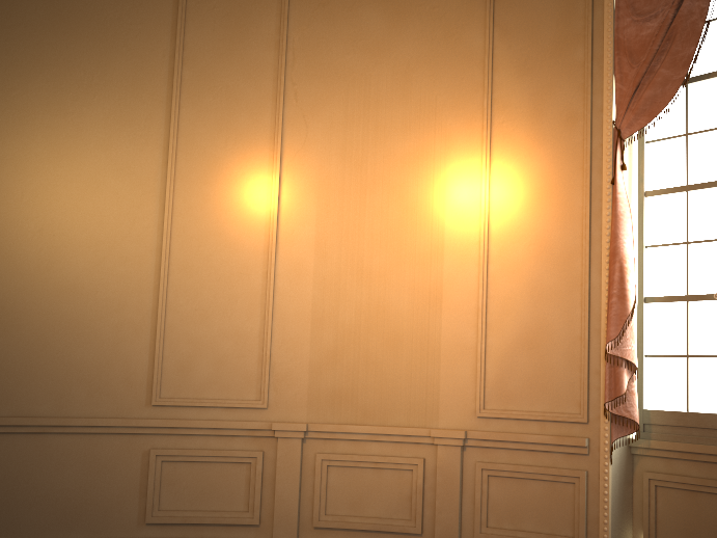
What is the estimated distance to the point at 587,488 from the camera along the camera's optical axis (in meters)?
5.04

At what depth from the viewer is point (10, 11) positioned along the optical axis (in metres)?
5.83

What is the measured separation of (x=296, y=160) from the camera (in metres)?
6.01

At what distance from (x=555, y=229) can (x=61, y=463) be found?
3263mm

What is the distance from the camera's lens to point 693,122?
16.6ft

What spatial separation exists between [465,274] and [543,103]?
1.14 metres

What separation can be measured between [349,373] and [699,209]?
7.65 ft

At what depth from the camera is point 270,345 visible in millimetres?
5865

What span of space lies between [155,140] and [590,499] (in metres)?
3.46

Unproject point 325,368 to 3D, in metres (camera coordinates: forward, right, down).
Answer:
(5.82, -0.20, 0.62)

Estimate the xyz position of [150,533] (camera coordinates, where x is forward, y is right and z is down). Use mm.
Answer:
(5754, -1256, 1608)

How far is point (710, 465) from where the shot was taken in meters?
4.77

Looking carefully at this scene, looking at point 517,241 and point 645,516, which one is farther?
point 517,241

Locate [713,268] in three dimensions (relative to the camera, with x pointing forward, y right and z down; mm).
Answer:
(4862, 1928, -2)

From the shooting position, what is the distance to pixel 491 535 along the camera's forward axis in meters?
5.32

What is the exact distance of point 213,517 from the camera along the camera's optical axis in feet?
18.9

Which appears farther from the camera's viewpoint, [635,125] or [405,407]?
[405,407]

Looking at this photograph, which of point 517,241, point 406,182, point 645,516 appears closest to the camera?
point 645,516

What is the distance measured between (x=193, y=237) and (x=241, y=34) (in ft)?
4.50

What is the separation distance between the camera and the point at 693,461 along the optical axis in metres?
4.85

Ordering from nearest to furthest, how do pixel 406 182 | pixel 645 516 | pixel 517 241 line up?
pixel 645 516
pixel 517 241
pixel 406 182

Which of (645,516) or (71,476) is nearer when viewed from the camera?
(645,516)

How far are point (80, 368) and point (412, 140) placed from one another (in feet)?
8.12
